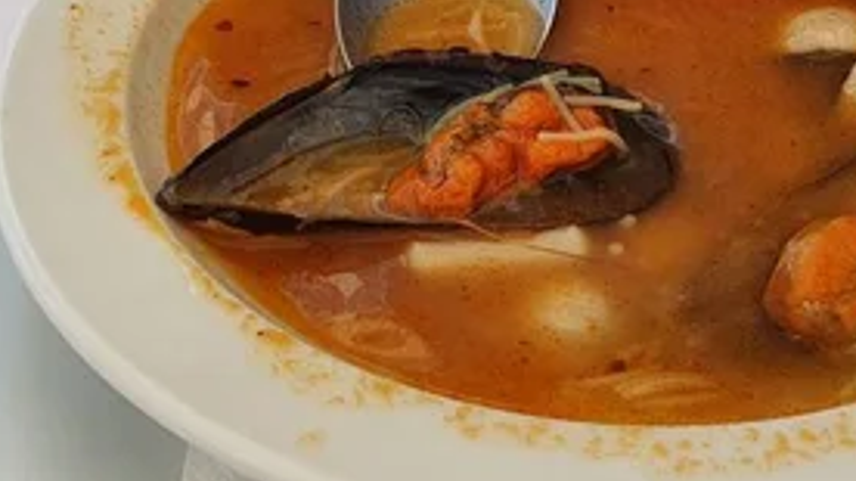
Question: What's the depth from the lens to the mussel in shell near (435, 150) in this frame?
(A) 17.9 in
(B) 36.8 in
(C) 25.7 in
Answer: A

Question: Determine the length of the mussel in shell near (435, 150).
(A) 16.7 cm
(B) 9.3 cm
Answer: B

